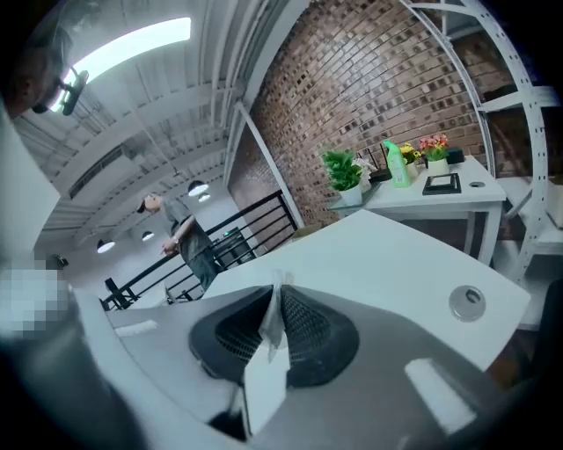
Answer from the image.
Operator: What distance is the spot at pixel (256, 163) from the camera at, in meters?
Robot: Depth: 2.335 m.
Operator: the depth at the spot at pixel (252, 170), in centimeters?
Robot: 267.1 cm.
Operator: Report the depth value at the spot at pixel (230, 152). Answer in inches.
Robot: 115.5 in.
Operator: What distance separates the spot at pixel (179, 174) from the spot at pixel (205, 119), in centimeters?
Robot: It comes to 125.2 cm.
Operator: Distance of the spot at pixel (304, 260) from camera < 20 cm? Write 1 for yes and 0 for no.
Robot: 0
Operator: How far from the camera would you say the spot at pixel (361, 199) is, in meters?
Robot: 0.551 m.
